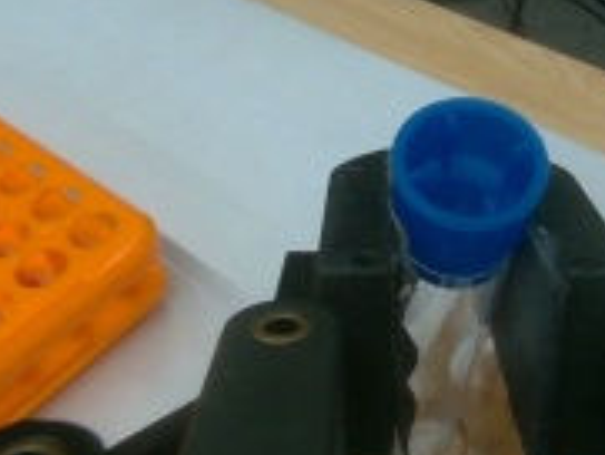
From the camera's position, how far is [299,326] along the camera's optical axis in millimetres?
71

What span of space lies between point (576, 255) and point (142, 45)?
0.41 meters

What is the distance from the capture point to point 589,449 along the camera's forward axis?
0.08m

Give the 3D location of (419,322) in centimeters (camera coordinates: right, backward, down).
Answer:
(1.5, -9.2, 1.2)

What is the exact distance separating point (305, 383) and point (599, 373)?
3.3cm

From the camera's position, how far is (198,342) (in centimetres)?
29.7

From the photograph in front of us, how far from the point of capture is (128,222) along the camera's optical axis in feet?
0.90

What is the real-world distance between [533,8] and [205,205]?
144.2 cm

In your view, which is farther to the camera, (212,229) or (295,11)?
(295,11)

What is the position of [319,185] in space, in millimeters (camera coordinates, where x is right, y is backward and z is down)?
(9, -352, -20)

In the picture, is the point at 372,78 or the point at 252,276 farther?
the point at 372,78

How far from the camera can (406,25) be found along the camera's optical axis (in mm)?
480

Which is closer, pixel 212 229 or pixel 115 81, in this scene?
pixel 212 229

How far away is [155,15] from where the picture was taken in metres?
0.47

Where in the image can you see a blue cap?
(466, 215)

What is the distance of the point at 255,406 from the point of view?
0.197ft

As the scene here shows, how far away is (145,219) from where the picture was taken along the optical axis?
27.7 cm

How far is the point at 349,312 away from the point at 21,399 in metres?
0.22
